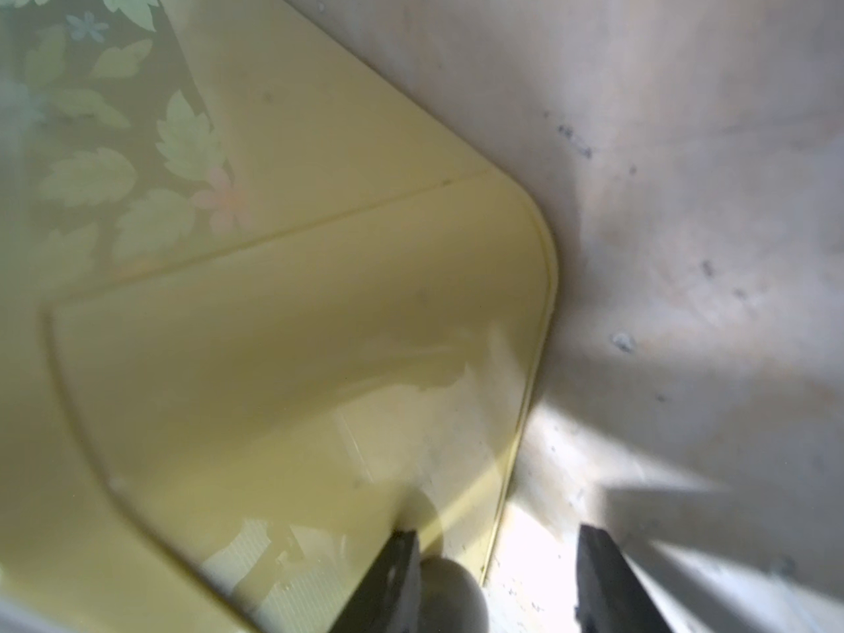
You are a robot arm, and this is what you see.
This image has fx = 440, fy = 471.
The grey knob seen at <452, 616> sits 1.6 cm from the gripper's fingertips.
